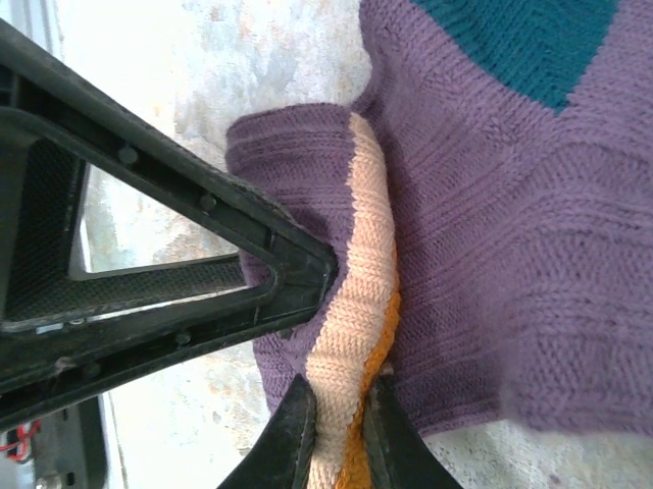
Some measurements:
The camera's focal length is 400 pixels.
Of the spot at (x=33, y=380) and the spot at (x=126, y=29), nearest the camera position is the spot at (x=33, y=380).
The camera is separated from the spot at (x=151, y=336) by 7 centimetres.
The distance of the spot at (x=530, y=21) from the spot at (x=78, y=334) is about 10 centimetres.
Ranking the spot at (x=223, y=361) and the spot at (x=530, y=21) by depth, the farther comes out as the spot at (x=223, y=361).
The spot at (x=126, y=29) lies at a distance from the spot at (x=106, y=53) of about 2 centimetres.
